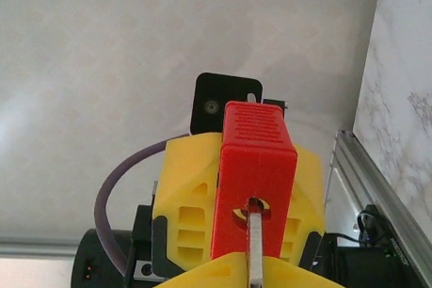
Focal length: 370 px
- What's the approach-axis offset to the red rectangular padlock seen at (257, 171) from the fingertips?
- About 2.1 centimetres, forward only.
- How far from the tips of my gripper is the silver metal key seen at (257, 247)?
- Around 1.4 centimetres, I'd say.
